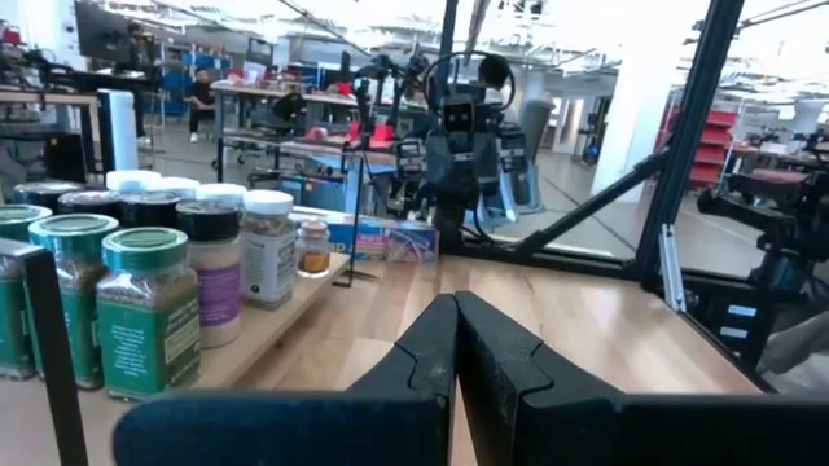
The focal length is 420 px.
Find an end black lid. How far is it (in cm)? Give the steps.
Location: (209, 218)
Endpoints: (207, 201), (207, 240)
Apparent size = 240 - 201 = 39 px
Real size: about 3.1 cm
Distance from the camera = focal length * real size / apparent size = 420 * 3.1 / 39 = 33.4 cm
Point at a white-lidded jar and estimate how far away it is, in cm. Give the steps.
Location: (268, 231)
Endpoints: (268, 190), (268, 308)
Apparent size = 308 - 190 = 118 px
Real size: about 11.2 cm
Distance from the camera = focal length * real size / apparent size = 420 * 11.2 / 118 = 39.9 cm
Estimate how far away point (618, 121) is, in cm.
347.7
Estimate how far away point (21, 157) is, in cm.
282.8
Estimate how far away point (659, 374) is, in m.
0.44
